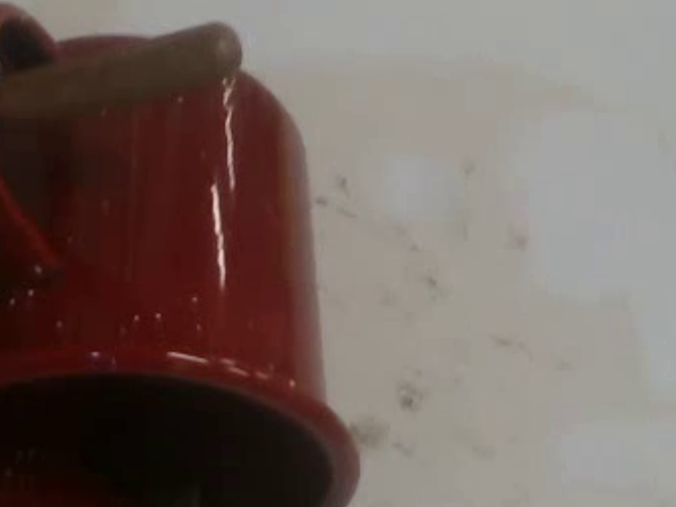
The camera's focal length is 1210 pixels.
Prompt: Along the viewing direction, how far away is the red mug at (137, 266), in m? Just the number.
Response: 0.226

Prompt: Along the viewing direction, how far away is the point at (15, 351), in m? Just the number.
Response: 0.214

Prompt: Along the viewing direction, how far away is the point at (165, 268), in m? Just the number.
Response: 0.228

Prompt: Along the viewing direction, how far away is the point at (423, 256), in m? Just the number.
Response: 0.393

Prompt: Along the viewing direction, how far away is the point at (574, 326), in m? Just the number.
Response: 0.394

Prompt: Along the viewing direction, how far away is the point at (427, 61), in m? Just the number.
Response: 0.438

Prompt: Measure how much further back the point at (453, 25) is relative to the point at (83, 401). Give it in m. Just the number.
Response: 0.145

Prompt: What distance is there between the point at (83, 401) and the red mug at (137, 266), in m? Just the number.
Response: 0.092

